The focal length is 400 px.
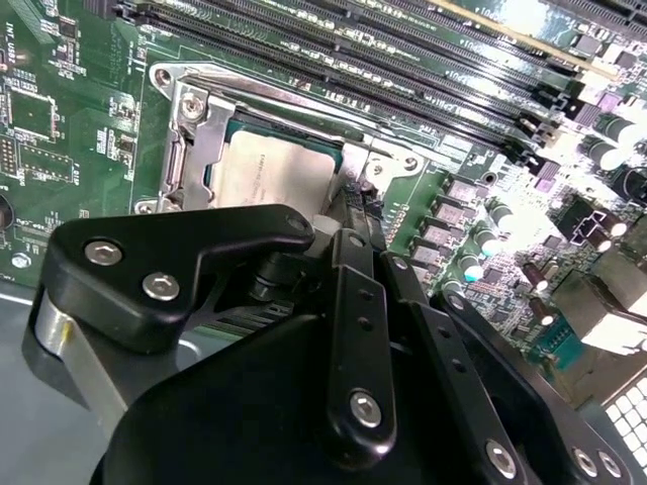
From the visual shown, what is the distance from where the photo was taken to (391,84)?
0.136 m

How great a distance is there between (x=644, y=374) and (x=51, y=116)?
25.2 cm

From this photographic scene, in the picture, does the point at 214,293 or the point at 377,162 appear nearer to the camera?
the point at 214,293

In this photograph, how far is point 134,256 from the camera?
0.075 metres

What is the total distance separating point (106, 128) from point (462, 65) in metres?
0.129

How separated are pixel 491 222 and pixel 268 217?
0.101 m

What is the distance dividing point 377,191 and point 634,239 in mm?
107

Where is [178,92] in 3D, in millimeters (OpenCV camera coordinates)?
(-49, -51, 136)

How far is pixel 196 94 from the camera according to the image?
13.6 centimetres

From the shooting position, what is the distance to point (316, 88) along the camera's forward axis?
13.7 centimetres

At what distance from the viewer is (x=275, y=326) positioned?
0.269ft

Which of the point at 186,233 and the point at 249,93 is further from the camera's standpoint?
the point at 249,93

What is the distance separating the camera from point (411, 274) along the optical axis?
0.396ft

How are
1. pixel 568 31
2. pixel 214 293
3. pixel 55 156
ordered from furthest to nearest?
pixel 55 156
pixel 568 31
pixel 214 293

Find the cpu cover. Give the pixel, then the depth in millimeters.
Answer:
[191,136], 146 millimeters

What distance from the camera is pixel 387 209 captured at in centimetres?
16.4

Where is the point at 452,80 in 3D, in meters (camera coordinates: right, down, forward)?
(0.044, -0.054, 0.134)

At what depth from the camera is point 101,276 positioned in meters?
0.068
